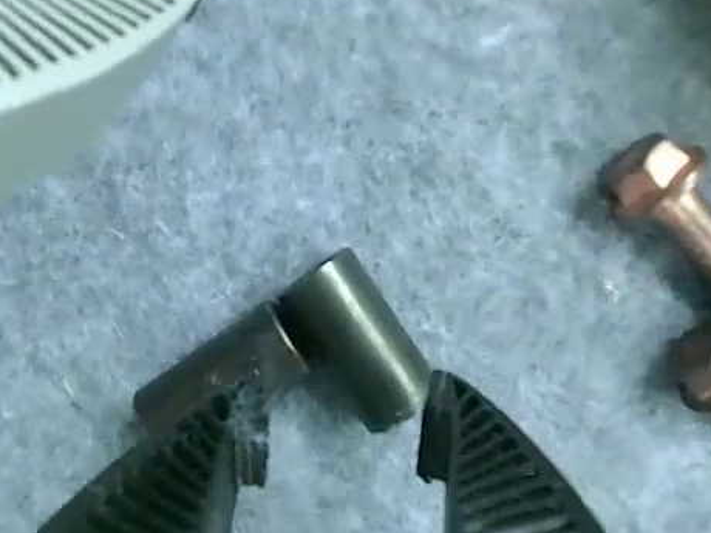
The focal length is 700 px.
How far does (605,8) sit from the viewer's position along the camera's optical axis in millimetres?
147

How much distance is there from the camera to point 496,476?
0.10 meters

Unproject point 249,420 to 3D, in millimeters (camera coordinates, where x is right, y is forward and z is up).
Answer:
(-17, 109, -24)

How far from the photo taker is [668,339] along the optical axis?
0.493ft

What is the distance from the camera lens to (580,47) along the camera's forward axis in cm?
14.7

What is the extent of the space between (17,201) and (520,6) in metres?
0.11

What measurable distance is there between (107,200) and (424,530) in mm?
99

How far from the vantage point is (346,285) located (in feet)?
0.45

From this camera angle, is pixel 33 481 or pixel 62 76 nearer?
pixel 62 76

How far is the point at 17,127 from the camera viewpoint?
0.08 m

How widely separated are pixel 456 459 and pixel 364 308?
1.63 inches

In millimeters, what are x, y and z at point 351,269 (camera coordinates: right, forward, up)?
(-1, 138, -1)

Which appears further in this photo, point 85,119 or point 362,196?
point 362,196

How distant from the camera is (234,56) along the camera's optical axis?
0.480 feet

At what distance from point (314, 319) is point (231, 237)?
28 mm

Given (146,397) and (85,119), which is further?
(146,397)

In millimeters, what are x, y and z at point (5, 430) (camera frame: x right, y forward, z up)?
(-76, 150, -36)

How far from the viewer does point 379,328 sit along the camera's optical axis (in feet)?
0.44

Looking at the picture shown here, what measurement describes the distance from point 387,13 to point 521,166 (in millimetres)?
43

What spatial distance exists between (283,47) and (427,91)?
3.2 centimetres

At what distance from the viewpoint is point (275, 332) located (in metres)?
0.14
